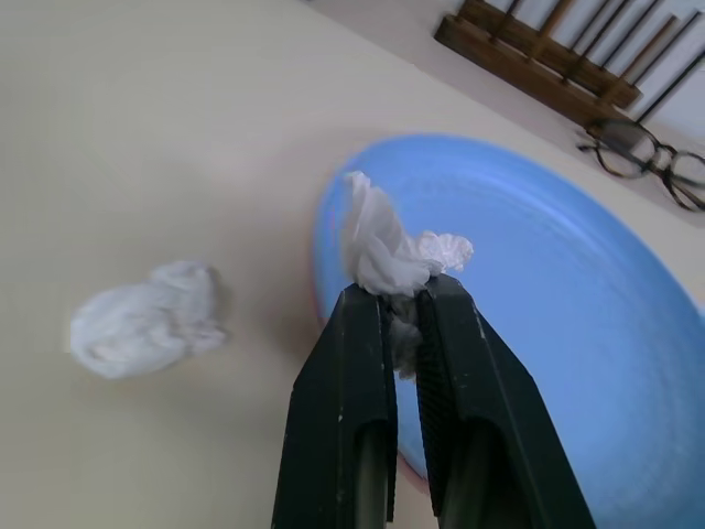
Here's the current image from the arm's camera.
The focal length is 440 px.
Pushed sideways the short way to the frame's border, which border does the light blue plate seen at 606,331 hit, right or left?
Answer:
Right.
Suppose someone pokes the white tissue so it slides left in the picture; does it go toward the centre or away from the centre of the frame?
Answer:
Away from the centre.
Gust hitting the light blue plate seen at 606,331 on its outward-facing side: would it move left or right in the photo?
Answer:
Left.
